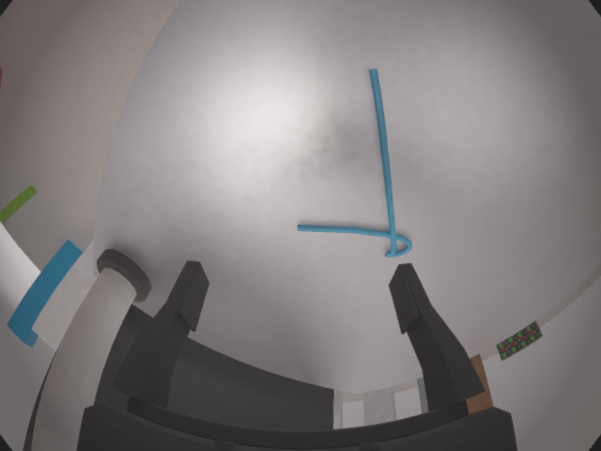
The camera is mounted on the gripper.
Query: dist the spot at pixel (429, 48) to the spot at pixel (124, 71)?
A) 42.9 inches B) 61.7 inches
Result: A)
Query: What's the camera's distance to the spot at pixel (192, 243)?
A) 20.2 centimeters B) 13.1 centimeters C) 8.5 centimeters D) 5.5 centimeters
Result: A)
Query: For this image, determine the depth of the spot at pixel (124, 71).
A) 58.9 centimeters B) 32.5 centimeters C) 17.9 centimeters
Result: A)
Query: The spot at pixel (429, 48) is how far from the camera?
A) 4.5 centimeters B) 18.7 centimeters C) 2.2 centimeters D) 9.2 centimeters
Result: D)
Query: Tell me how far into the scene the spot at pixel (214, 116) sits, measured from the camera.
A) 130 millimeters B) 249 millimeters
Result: A)
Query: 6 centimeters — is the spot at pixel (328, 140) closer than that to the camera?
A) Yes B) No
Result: B)
